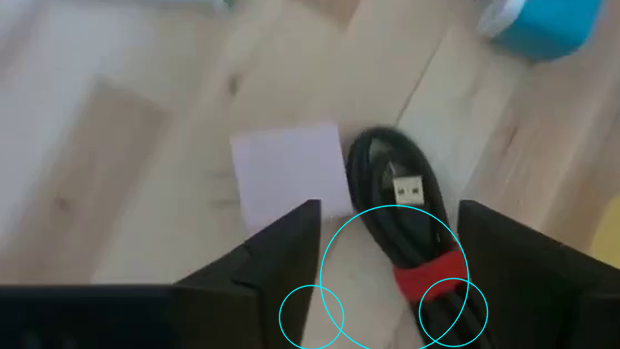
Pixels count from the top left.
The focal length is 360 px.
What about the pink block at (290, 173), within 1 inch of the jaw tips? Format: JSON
{"estimate": false}

